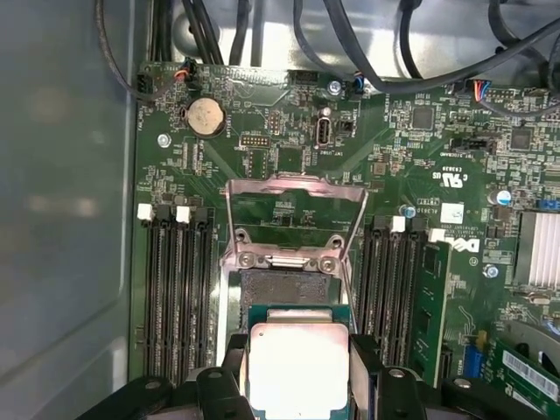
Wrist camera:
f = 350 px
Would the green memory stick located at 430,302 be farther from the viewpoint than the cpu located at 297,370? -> yes
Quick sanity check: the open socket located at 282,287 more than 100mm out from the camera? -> yes
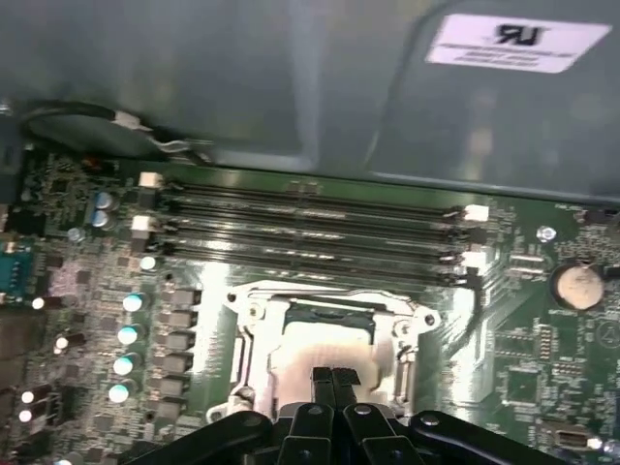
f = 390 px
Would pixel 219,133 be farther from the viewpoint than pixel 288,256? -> no
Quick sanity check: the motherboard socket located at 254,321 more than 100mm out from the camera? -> yes
